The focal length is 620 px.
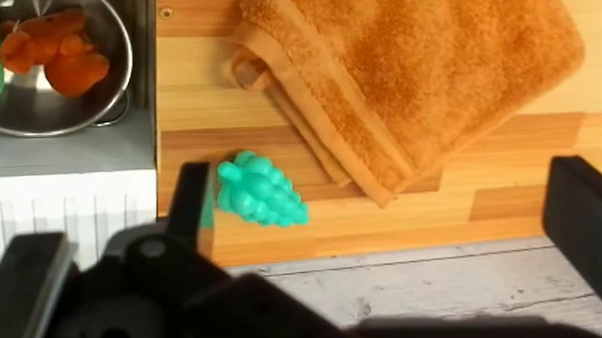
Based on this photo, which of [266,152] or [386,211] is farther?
[386,211]

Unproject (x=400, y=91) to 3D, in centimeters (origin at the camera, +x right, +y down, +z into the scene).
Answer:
(6.0, -4.7, 37.4)

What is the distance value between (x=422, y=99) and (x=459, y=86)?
2.4 centimetres

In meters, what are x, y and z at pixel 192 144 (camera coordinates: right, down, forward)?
(-0.068, -0.015, 0.383)

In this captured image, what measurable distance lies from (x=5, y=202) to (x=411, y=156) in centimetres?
25.2

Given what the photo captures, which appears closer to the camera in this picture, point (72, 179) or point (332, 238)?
point (72, 179)

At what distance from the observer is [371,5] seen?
34.5cm

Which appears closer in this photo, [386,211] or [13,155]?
[13,155]

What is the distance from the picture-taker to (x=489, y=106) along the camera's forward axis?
392mm

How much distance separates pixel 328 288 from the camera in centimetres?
43.8

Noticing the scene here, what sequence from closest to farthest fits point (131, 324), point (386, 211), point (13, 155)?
point (131, 324) → point (13, 155) → point (386, 211)

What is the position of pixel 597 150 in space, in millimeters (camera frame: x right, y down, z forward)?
(221, -15, 470)

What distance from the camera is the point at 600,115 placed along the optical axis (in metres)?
0.454

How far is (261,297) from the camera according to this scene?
9.2 cm

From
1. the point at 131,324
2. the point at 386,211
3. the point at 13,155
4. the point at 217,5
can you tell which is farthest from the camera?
the point at 386,211

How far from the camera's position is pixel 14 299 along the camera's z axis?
95mm

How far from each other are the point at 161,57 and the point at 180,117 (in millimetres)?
41

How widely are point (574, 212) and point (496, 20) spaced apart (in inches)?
9.82

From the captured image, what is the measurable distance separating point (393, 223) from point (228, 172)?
0.142 meters

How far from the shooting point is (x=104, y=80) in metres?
0.403

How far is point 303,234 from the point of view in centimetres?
44.0

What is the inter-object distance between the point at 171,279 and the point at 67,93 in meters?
0.338

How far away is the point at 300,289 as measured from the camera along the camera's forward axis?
17.10 inches
